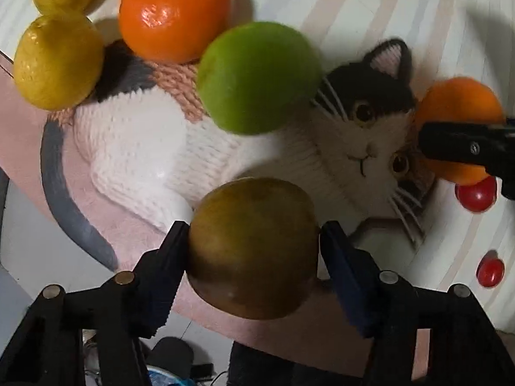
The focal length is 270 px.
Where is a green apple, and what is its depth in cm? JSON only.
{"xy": [258, 71], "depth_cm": 10.4}
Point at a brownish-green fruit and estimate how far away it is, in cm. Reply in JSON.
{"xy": [253, 229], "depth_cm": 9.5}
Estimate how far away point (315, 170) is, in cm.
14.9
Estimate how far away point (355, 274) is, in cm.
7.8
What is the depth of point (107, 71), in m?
0.15
